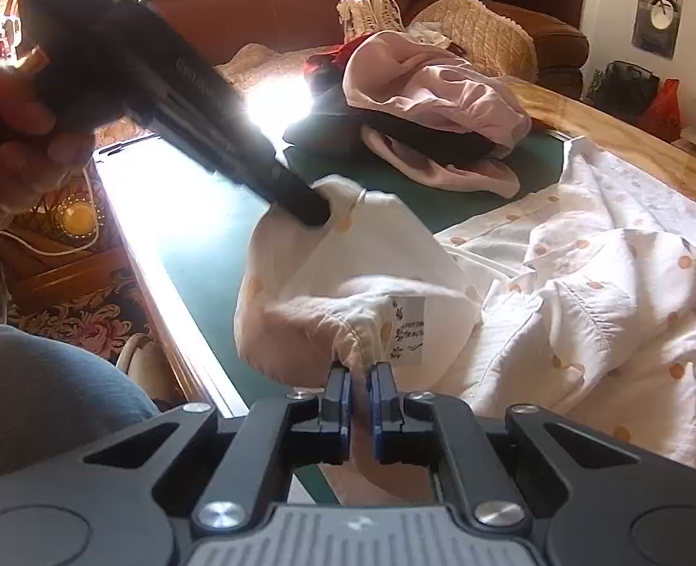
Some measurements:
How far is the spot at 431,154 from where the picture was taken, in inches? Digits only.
20.6
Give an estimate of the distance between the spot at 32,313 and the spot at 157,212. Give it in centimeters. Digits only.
80.4
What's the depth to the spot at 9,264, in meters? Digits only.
0.911
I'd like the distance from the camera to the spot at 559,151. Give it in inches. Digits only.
24.4
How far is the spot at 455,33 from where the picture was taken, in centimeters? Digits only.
145.9
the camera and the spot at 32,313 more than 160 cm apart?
no
